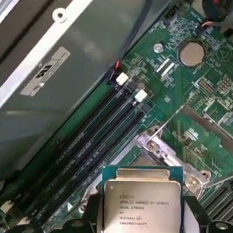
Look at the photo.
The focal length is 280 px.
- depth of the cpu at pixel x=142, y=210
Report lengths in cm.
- 13.9 centimetres.
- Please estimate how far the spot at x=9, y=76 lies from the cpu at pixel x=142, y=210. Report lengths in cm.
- 8.9 centimetres.
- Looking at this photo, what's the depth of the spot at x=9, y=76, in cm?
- 9.7 centimetres.
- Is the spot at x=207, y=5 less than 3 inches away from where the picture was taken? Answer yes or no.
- No.
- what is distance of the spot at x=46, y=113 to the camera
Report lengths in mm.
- 195 millimetres.
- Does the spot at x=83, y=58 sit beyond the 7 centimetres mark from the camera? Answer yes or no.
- Yes.
